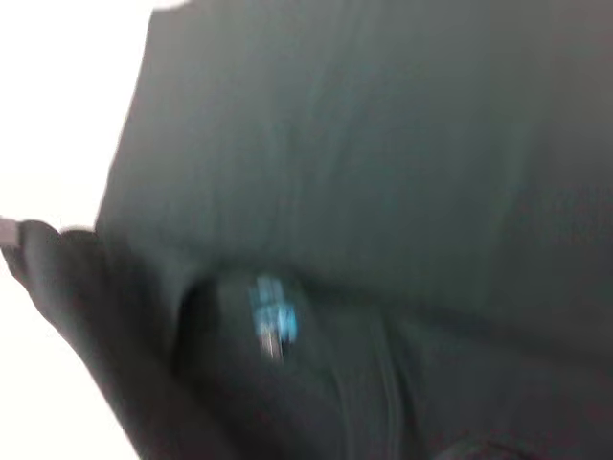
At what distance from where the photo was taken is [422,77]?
0.326m

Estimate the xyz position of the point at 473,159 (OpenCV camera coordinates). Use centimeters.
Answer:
(8.0, -3.6, 29.0)

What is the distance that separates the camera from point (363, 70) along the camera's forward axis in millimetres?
359

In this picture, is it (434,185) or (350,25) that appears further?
(350,25)

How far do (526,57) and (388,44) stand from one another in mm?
92

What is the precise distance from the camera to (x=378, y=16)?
0.364 meters

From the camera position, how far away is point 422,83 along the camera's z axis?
32.5cm

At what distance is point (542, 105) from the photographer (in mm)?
273

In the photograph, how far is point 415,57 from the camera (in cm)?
33.5

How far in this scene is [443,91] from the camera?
31.4cm

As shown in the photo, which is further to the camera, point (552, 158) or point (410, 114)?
point (410, 114)

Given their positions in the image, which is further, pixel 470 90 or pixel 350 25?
pixel 350 25

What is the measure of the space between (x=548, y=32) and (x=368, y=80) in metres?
0.107

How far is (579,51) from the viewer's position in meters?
0.268

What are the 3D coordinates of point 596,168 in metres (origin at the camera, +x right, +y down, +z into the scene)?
(0.121, -0.027, 0.249)

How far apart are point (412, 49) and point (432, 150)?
0.229 feet

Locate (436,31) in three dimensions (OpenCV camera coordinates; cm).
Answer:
(7.0, -11.3, 32.9)

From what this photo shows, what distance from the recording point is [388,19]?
1.173 feet

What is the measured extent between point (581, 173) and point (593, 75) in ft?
0.152

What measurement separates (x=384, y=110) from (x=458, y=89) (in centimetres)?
4.6

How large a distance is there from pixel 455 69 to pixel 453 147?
0.045 metres
